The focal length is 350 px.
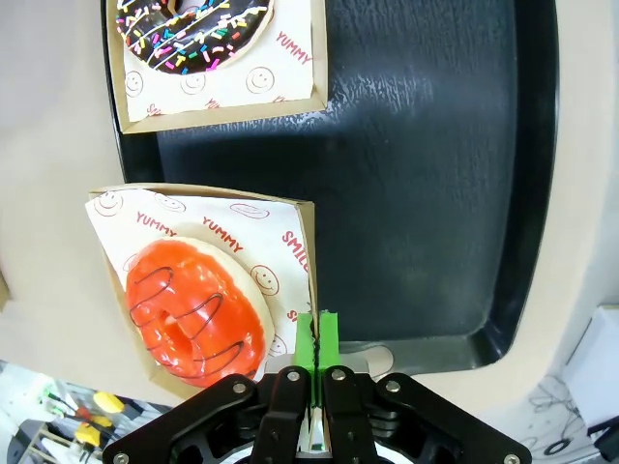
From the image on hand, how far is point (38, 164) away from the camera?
0.24 m

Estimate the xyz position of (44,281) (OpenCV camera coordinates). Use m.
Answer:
(-0.295, 0.045, 0.304)

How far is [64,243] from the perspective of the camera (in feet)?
0.91

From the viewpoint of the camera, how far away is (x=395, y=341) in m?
0.29

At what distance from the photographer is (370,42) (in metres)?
0.19

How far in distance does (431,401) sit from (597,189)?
0.25 metres

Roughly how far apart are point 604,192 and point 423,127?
171 mm

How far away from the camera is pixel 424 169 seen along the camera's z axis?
220 millimetres

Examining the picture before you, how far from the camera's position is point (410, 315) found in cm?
27.4

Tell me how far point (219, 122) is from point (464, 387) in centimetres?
32.8

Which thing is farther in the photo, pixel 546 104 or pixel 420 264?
pixel 420 264

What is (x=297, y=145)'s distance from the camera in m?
0.22

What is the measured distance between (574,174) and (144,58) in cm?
30.4

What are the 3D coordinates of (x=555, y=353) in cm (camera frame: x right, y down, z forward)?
(25.3, 11.8, 29.3)

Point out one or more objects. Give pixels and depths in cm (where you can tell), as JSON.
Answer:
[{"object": "black tray", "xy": [435, 193], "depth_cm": 22.7}, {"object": "paper-lined cardboard box", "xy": [291, 233], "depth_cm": 14.9}, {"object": "dark sprinkled donut", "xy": [194, 29], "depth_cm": 15.4}, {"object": "glossy red donut", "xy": [194, 311]}]

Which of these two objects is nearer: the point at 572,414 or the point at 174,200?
the point at 174,200

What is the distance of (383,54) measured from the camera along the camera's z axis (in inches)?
7.49
